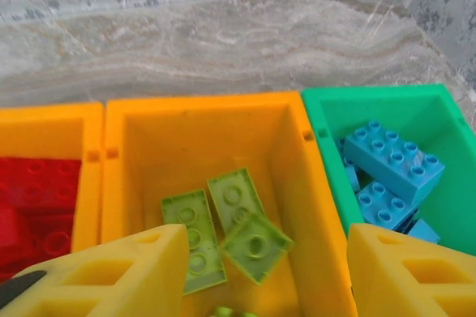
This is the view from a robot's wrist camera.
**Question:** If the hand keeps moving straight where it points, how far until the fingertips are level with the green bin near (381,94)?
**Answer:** Around 14.6 cm

